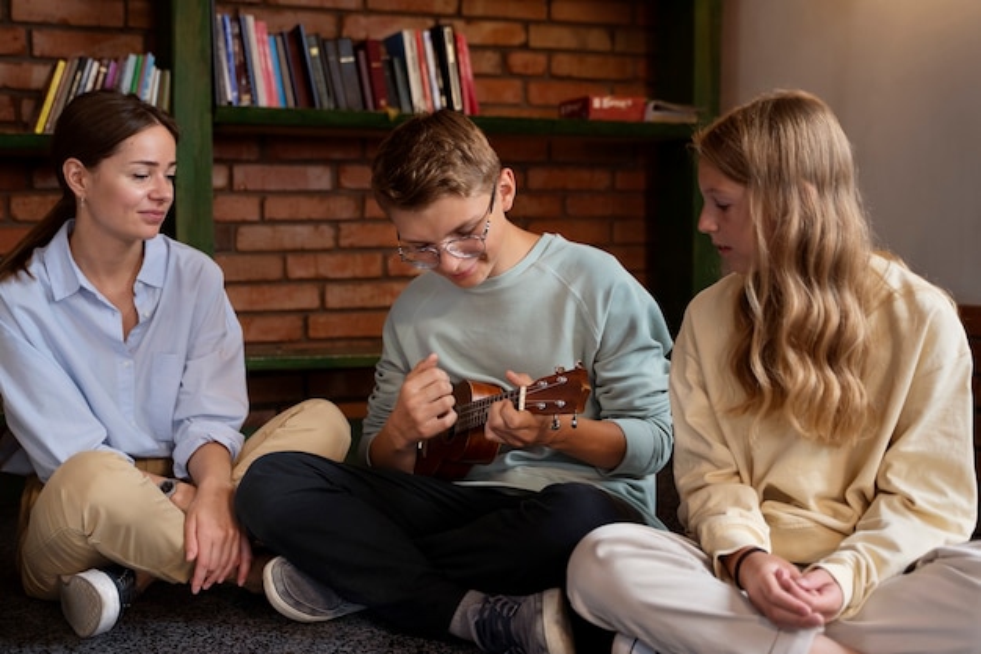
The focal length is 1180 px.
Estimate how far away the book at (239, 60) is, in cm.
290.4
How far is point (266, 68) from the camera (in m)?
2.934
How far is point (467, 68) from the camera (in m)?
3.115
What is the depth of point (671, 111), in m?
3.295
